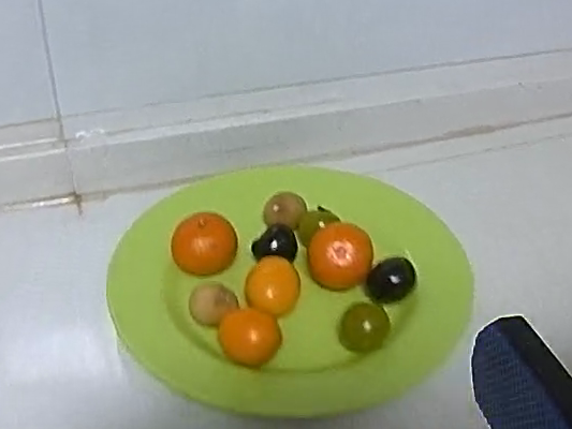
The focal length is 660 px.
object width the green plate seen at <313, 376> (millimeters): 215
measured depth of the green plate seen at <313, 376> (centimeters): 32.6
